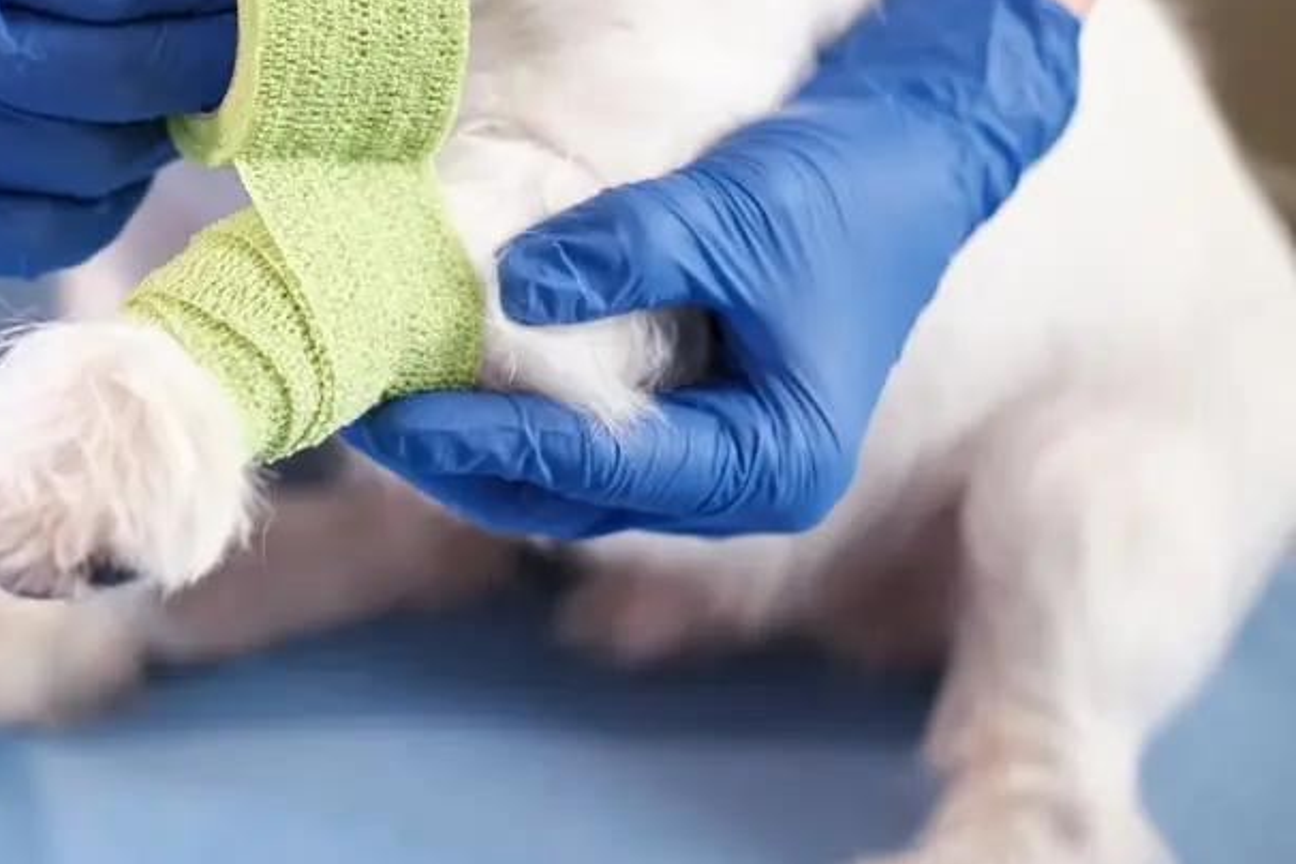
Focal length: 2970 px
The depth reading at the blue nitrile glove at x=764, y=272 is 62.4 cm.
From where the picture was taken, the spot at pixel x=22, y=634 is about 77.4 cm away.
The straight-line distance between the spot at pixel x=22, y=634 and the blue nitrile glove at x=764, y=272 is 24.4 cm.
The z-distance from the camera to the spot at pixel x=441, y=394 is 57.4 cm.
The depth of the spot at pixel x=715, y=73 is 64.0 cm.
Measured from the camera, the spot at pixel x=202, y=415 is 53.5 cm away.
